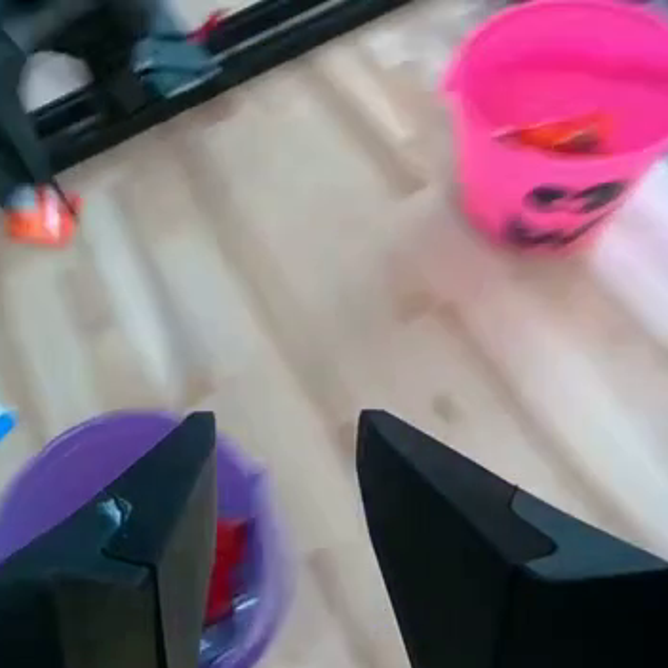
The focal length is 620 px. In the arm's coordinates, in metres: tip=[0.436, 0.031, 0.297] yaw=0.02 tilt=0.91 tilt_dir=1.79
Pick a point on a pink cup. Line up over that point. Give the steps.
Pink cup: pixel (562, 59)
Going straight down, the gripper lands at: (388, 619)
Gap right in the picture ~ 0.161 m
Gap up in the picture ~ 0.347 m
Picture right, in the arm's axes = (cos(yaw), sin(yaw)) = (cos(0.02), sin(0.02)) = (1.000, 0.020)
Picture up, in the arm's axes = (-sin(yaw), cos(yaw)) = (-0.020, 1.000)
Move = gap right * picture right + gap up * picture up = 0.161 * (1.000, 0.020) + 0.347 * (-0.020, 1.000) = (0.154, 0.350) m
Target = tip + move = (0.436, 0.031) + (0.154, 0.350) = (0.590, 0.381) m
Length of the move = sqrt(0.154**2 + 0.350**2) = 0.382 m
Lined up before the move (within 0.02 m)? 0.382 >= 0.02, so no
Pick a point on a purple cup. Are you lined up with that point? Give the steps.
Purple cup: pixel (92, 453)
Going straight down, the gripper lands at: (388, 619)
Gap right in the picture ~ -0.146 m
Gap up in the picture ~ 0.075 m
Picture right, in the arm's axes = (cos(yaw), sin(yaw)) = (cos(0.02), sin(0.02)) = (1.000, 0.020)
Picture up, in the arm's axes = (-sin(yaw), cos(yaw)) = (-0.020, 1.000)
Move = gap right * picture right + gap up * picture up = -0.146 * (1.000, 0.020) + 0.075 * (-0.020, 1.000) = (-0.147, 0.072) m
Target = tip + move = (0.436, 0.031) + (-0.147, 0.072) = (0.289, 0.103) m
Length of the move = sqrt((-0.147)**2 + 0.072**2) = 0.164 m
Lined up (within 0.02 m)? 0.164 >= 0.02, so no
